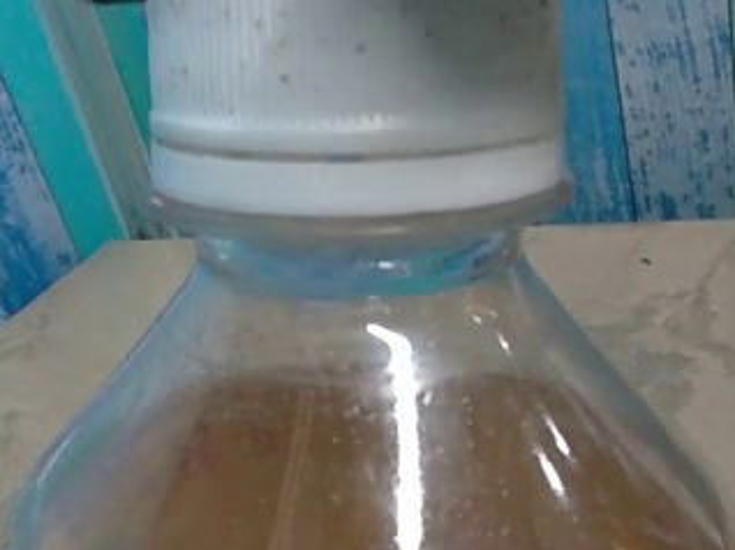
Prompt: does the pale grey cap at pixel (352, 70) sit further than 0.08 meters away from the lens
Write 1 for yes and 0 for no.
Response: 0

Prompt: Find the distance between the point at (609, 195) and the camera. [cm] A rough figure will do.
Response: around 71 centimeters

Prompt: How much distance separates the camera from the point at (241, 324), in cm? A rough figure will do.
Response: around 6 centimeters

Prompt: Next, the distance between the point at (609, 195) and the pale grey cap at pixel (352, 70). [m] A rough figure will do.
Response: around 0.69 meters

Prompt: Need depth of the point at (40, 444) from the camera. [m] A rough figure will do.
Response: around 0.57 meters

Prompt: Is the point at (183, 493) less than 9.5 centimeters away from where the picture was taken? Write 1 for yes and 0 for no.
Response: 1

